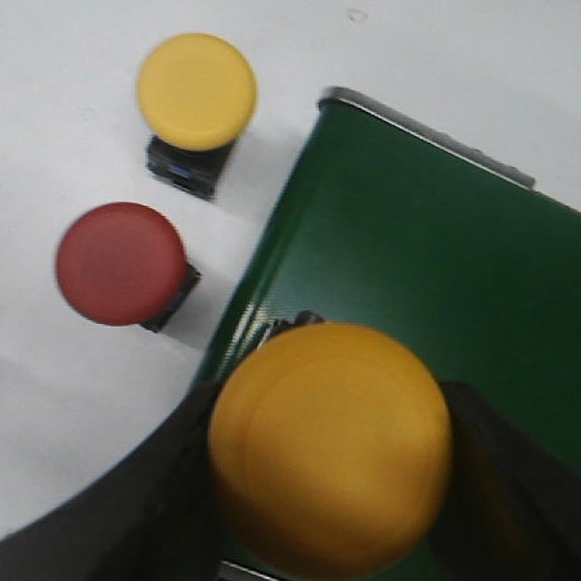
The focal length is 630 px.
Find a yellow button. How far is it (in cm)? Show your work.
Location: (196, 80)
Endpoints: (138, 91), (256, 91)
Apparent span = 256 − 138 = 118 px
Real span ≈ 3.7 cm
Depth = focal length × real span / apparent span = 630 × 3.7 / 118 = 19.8 cm
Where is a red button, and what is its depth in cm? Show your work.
Location: (122, 256)
Endpoints: (62, 293), (177, 236)
Apparent span = √((177 − 62)² + (293 − 236)²) = 128 px
Real span ≈ 3.8 cm
Depth = focal length × real span / apparent span = 630 × 3.8 / 128 = 18.7 cm
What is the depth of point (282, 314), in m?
0.205
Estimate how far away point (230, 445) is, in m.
0.096
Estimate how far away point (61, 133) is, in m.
0.265
